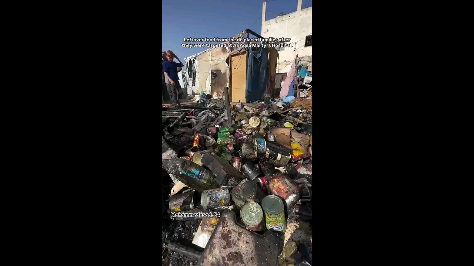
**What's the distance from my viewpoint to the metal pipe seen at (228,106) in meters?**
Around 3.81 m

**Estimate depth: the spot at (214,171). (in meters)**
Around 2.38 m

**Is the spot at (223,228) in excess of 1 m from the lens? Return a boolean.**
True

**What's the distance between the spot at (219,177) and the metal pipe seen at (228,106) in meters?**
Around 1.79 m

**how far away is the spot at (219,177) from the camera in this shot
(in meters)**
Around 2.32 m

